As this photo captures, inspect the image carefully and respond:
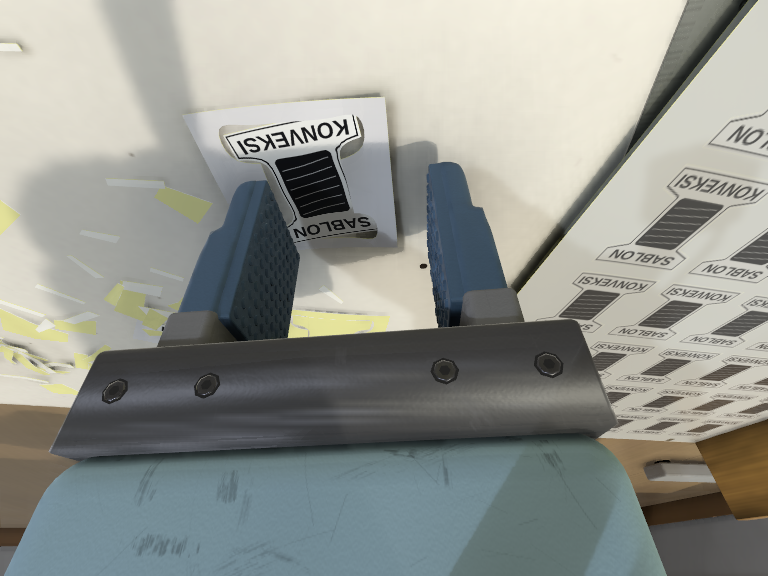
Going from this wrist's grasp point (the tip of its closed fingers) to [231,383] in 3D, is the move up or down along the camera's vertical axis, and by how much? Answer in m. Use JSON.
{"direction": "down", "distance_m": 0.043}

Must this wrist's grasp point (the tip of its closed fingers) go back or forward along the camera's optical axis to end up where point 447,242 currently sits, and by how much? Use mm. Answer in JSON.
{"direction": "back", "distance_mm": 37}

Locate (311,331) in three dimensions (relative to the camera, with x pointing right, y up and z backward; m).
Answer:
(-0.042, -0.025, -0.209)

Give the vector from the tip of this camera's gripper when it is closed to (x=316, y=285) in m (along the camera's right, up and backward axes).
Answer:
(-0.023, -0.024, -0.049)

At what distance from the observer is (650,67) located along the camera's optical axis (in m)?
0.104

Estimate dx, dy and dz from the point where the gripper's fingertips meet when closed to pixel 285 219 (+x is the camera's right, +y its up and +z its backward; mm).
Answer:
(-29, 2, -16)

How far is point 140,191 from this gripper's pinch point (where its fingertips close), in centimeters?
8.0

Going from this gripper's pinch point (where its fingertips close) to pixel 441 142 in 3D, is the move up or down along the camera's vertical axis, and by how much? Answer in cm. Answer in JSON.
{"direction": "up", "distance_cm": 2.3}

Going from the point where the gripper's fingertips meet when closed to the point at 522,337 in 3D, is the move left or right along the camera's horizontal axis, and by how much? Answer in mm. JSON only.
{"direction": "right", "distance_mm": 35}

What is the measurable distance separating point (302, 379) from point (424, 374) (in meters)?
0.022

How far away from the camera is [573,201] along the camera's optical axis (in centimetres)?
14.1

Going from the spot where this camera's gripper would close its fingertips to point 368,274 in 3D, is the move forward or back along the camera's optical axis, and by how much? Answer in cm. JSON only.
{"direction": "forward", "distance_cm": 4.4}

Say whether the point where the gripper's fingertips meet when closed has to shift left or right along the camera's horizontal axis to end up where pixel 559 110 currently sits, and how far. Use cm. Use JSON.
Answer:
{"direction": "right", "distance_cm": 6.5}

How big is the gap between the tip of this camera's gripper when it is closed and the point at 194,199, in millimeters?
62

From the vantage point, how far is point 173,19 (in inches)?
3.64

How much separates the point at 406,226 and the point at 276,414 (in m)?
0.103

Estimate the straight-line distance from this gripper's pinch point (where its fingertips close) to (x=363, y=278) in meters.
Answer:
0.050

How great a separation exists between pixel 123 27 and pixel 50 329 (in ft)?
0.604

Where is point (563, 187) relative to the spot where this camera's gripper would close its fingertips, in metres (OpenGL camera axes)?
(0.077, 0.012, -0.007)

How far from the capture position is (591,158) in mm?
126
